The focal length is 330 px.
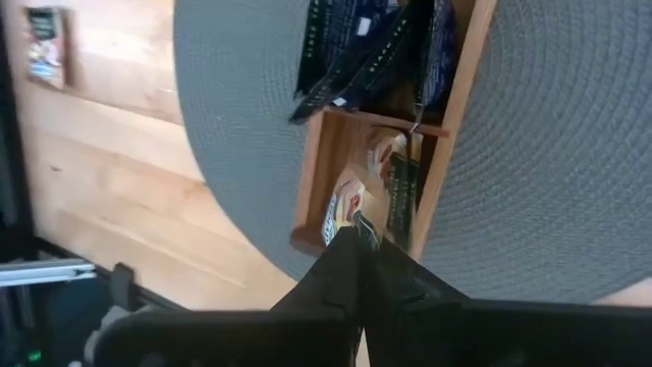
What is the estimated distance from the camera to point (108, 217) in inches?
14.31

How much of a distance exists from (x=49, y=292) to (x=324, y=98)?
1.697 ft

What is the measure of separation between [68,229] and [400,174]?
43.3 cm

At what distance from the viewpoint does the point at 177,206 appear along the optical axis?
0.317 m

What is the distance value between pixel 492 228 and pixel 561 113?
7.7 centimetres

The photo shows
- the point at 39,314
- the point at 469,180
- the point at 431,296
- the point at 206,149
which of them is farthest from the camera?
the point at 39,314

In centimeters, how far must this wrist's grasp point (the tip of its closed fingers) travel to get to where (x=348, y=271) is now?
3.6

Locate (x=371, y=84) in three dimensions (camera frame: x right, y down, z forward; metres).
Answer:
(0.022, -0.046, 0.151)

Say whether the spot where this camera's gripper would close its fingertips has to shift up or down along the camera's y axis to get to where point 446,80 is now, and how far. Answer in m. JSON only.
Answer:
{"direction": "up", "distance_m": 0.069}

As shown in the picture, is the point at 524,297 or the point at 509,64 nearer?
the point at 509,64

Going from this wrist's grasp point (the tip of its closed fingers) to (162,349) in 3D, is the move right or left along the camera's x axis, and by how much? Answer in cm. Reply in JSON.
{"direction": "left", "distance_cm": 2.8}

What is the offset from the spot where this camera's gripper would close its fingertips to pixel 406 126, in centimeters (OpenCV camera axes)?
(3.2, -4.8, 5.7)

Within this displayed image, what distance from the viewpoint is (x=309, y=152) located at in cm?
19.5

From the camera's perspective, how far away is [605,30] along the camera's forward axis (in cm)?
16.6

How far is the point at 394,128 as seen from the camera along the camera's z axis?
17.0cm

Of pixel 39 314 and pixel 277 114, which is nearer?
pixel 277 114

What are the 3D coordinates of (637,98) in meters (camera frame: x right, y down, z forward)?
(0.161, -0.045, 0.167)

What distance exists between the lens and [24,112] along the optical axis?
1.224 feet

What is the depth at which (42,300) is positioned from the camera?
0.450 metres

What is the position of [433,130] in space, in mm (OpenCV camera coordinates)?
(54, -27, 162)

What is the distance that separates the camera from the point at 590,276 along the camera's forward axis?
0.640 feet

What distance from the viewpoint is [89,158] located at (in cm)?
35.0

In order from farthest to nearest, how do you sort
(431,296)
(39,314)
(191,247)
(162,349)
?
1. (39,314)
2. (191,247)
3. (431,296)
4. (162,349)

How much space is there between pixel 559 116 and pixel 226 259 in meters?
0.278

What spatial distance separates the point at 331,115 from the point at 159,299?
305 mm

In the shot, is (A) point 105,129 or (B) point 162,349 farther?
(A) point 105,129

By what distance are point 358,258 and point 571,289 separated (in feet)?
0.629
